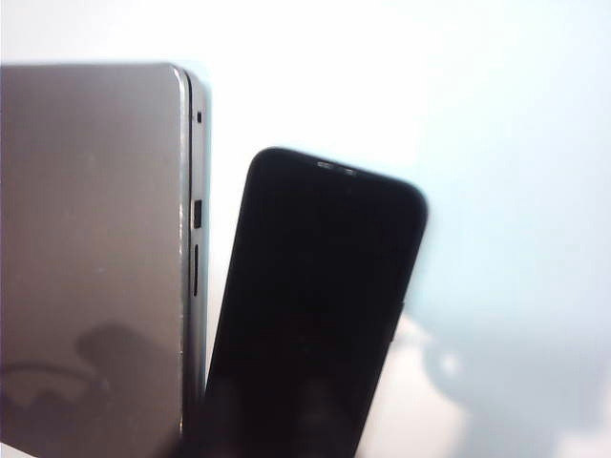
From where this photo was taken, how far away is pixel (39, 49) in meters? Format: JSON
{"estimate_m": 0.243}
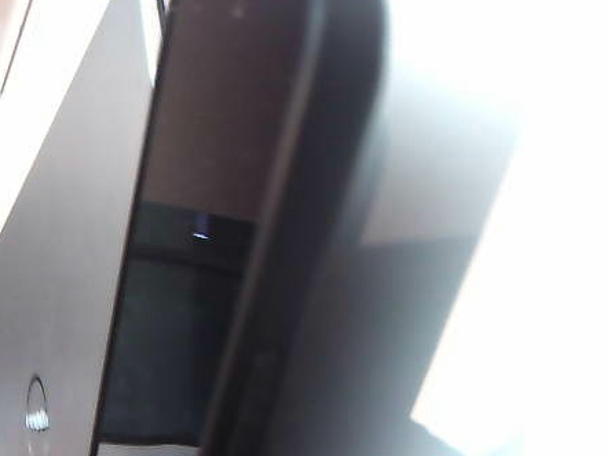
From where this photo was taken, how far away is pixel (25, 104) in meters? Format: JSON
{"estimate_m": 0.364}
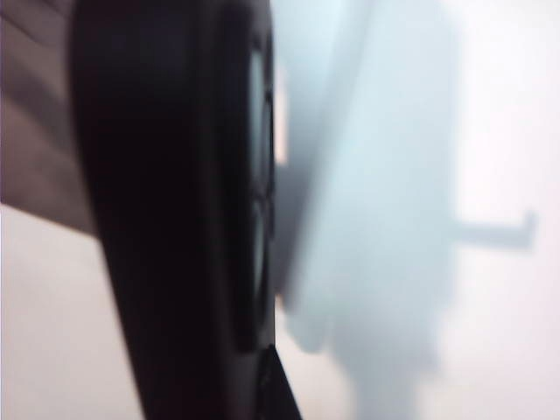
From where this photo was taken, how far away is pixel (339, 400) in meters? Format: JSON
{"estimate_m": 0.231}
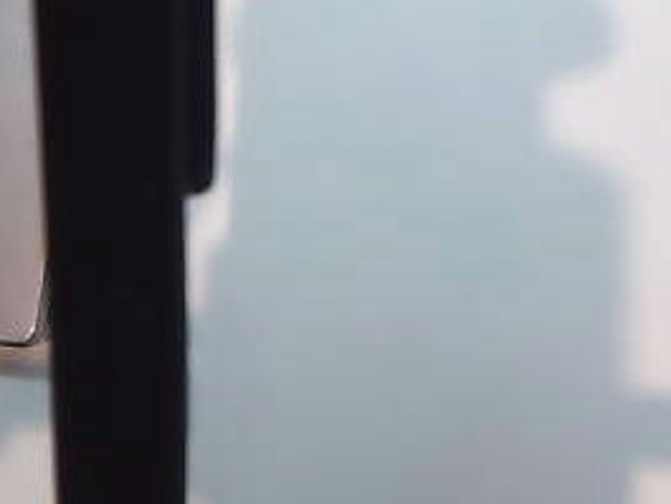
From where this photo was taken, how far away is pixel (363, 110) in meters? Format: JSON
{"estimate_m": 0.281}
